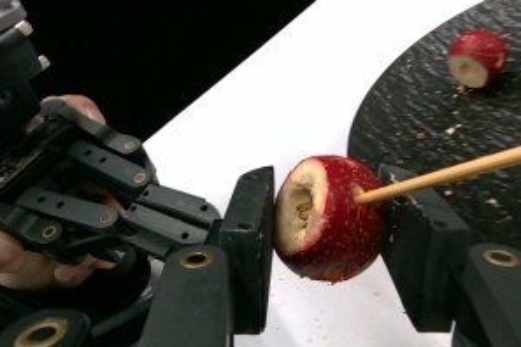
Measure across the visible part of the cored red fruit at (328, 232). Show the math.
Actual span ≈ 2.9 cm
Endpoints: (328, 156), (328, 281)
Apparent span = 281 - 156 = 125 px
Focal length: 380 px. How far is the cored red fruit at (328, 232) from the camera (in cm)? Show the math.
Distance from the camera = focal length × actual span / apparent span = 380 × 2.9 / 125 = 8.8 cm
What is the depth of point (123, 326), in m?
0.06
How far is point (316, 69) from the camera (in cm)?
39.6
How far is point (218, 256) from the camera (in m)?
0.07
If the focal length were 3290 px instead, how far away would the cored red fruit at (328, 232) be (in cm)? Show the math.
Distance from the camera = focal length × actual span / apparent span = 3290 × 2.9 / 125 = 76.3 cm
